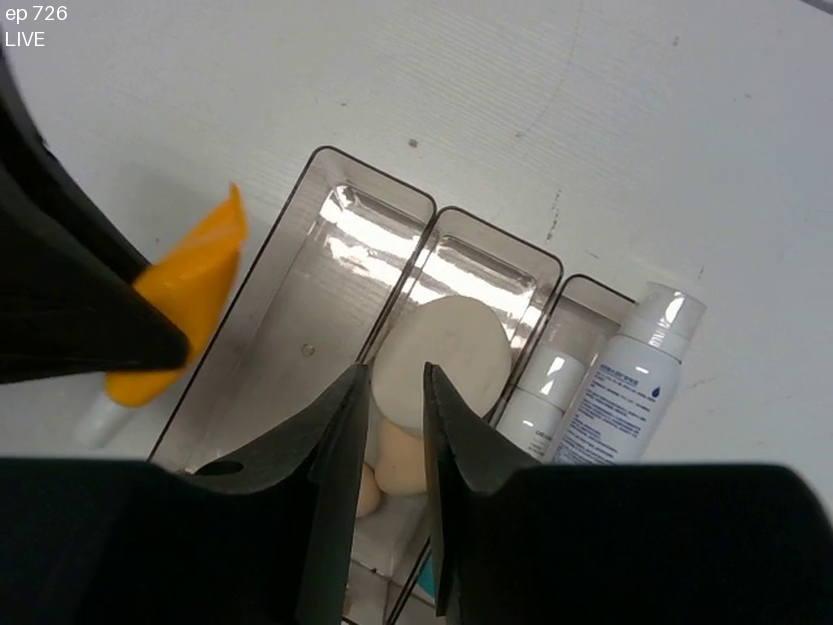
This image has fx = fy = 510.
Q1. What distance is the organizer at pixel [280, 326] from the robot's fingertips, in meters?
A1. ~0.210 meters

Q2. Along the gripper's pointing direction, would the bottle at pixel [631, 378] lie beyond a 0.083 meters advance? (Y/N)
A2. N

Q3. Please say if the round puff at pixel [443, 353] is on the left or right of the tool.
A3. right

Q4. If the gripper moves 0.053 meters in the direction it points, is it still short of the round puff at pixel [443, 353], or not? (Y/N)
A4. Y

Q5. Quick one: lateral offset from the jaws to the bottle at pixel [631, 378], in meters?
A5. right: 0.112 meters

